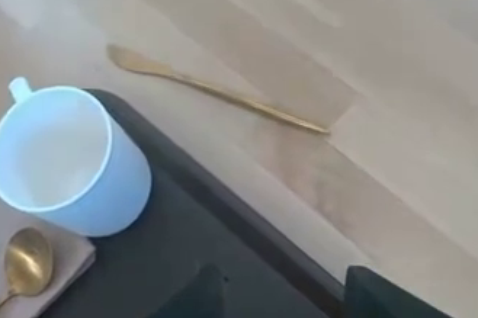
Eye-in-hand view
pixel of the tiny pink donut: tiny pink donut not found
claw alignment to the knife at pixel x=218, y=93: 2.9 cm left, then 1.9 cm up
